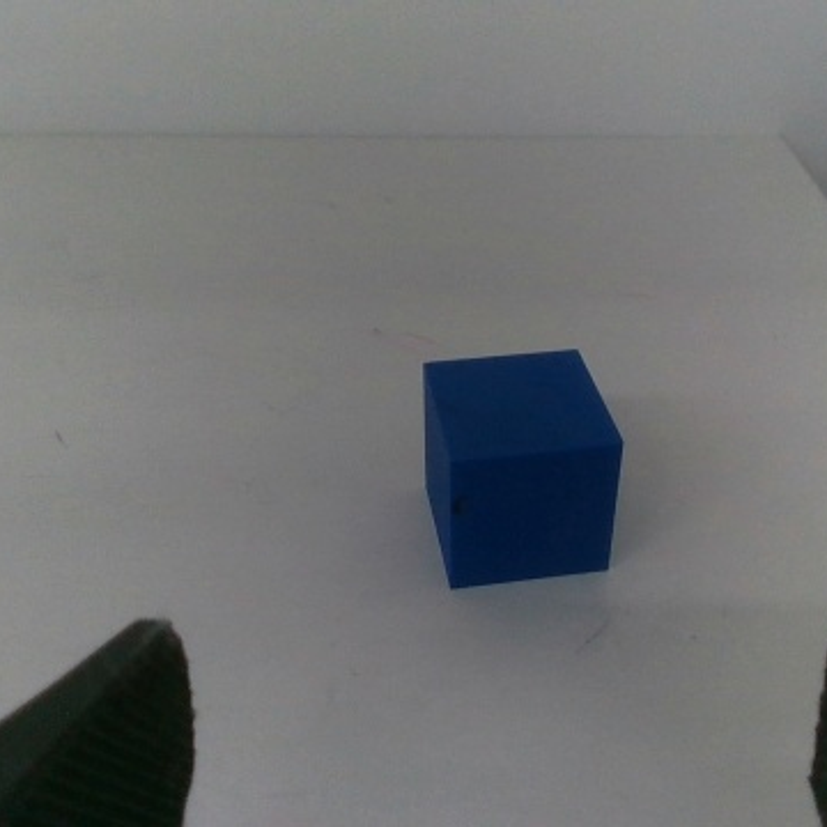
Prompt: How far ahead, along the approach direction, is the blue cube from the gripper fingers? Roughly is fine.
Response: Approximately 164 mm

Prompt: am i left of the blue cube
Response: Yes

